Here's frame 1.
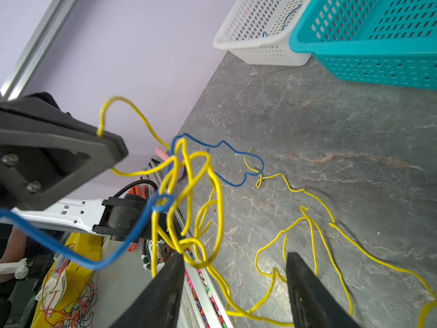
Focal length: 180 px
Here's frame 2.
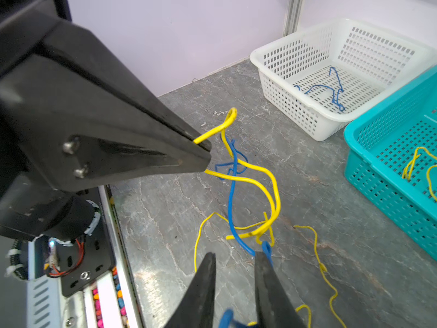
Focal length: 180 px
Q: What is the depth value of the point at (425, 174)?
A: ~315mm
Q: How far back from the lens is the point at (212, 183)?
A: ~364mm
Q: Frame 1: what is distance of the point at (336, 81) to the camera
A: ~292mm
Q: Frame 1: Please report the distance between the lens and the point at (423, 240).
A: ~167mm
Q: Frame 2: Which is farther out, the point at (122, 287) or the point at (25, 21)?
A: the point at (122, 287)
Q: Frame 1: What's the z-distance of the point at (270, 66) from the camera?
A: ~431mm
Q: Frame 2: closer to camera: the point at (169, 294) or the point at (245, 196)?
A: the point at (169, 294)
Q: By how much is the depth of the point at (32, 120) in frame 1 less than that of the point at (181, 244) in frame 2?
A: 184mm
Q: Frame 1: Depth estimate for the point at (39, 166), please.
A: ~141mm
